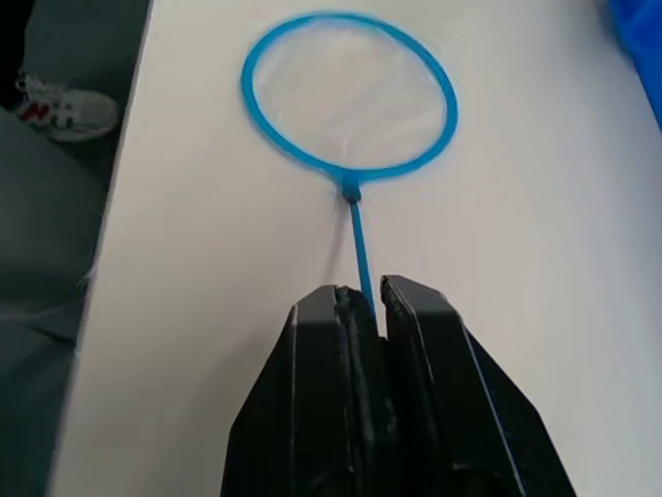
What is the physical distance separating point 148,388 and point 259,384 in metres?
0.075

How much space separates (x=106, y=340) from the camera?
0.137m

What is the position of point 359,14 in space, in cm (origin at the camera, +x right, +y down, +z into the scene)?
(1.1, -9.3, 20.9)

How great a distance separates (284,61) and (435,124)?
2.35 inches

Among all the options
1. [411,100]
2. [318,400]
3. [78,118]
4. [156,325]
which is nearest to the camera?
[318,400]

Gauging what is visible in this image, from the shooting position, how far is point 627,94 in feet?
0.738

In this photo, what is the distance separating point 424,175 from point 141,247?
93 millimetres

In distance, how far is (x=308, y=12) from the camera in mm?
206

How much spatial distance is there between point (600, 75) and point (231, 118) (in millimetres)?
162

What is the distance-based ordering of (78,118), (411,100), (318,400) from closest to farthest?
(318,400)
(411,100)
(78,118)

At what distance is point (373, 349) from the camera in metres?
0.070

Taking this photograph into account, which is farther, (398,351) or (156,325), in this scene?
(156,325)

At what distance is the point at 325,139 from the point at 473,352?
123 millimetres

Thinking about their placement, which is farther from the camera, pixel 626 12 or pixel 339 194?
pixel 626 12

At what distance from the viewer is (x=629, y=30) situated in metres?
0.227

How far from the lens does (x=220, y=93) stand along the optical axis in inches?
7.15

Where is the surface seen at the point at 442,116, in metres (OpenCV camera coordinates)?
(0.041, -0.048, 0.192)

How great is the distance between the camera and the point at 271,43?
195 millimetres

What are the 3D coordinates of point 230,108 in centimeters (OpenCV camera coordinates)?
(-3.4, -4.8, 17.9)

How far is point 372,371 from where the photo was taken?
67 millimetres

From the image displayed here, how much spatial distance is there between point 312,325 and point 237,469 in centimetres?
2.1

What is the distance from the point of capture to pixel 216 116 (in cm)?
17.7
